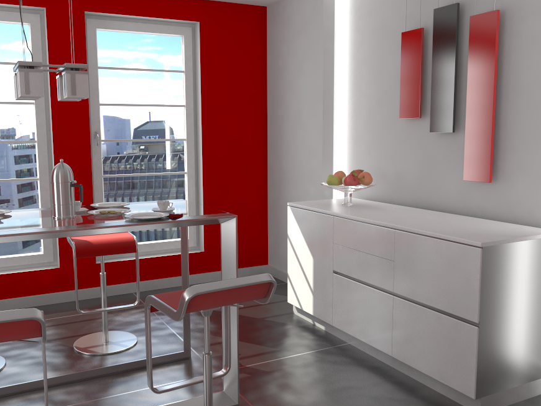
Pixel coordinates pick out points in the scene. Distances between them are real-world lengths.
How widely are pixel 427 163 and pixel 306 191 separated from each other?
1.28m

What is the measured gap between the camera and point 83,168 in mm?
4590

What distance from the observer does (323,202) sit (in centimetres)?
420

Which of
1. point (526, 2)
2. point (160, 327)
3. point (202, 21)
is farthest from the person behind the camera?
point (202, 21)

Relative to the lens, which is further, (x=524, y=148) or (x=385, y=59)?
(x=385, y=59)

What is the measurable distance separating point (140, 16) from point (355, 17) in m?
1.81

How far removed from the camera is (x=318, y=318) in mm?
3936

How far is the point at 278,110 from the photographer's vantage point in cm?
517

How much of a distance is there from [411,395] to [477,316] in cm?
61

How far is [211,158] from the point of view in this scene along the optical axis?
5.14 m

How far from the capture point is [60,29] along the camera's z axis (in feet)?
14.4

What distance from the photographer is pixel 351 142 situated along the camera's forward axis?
4576 millimetres

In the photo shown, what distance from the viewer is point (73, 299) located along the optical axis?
4646 millimetres

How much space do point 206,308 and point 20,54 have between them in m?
3.29

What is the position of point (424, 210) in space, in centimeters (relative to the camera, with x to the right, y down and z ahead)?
(104, 5, 375)

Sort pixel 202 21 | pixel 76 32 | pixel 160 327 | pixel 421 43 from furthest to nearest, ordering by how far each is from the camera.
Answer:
pixel 202 21 > pixel 76 32 > pixel 160 327 > pixel 421 43

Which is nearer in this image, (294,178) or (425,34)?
(425,34)

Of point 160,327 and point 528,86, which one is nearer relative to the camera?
point 528,86

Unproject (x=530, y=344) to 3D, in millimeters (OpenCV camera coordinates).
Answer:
(1353, 740, 2907)

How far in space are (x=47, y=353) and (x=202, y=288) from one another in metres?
2.05

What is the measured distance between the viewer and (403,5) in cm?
396

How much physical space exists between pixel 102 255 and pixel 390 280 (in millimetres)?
1770

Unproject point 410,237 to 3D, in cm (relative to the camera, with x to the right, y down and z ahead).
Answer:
(77, 19, 306)
